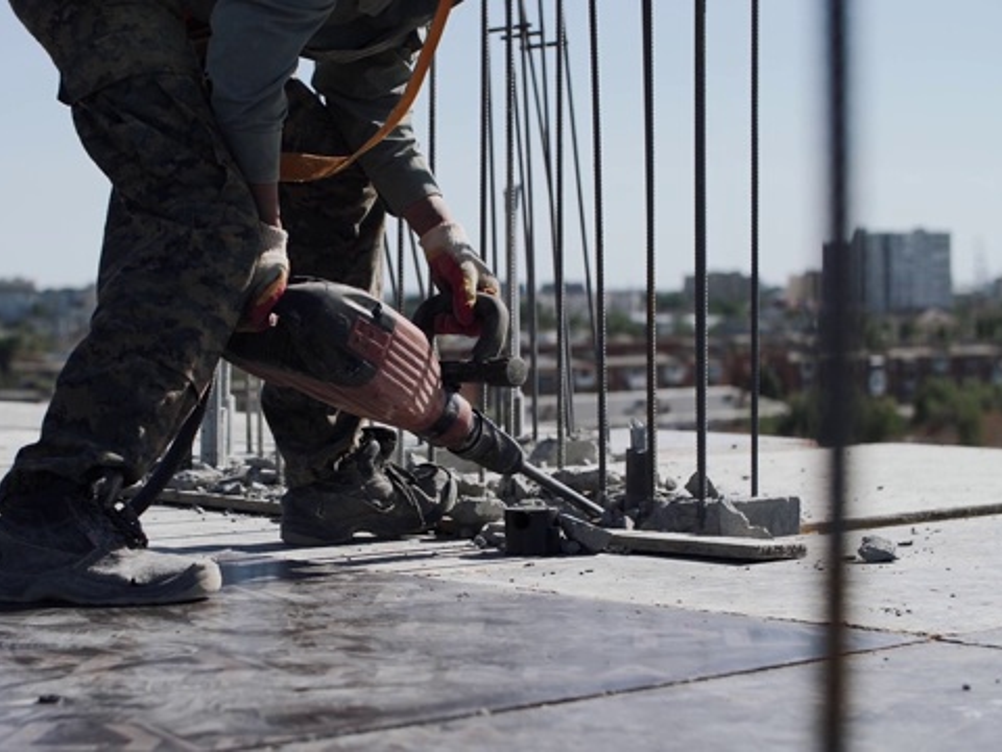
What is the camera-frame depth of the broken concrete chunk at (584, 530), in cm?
371.1
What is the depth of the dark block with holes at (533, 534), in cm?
369.9
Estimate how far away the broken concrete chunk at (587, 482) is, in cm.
461.3
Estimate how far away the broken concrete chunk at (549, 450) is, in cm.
564.5
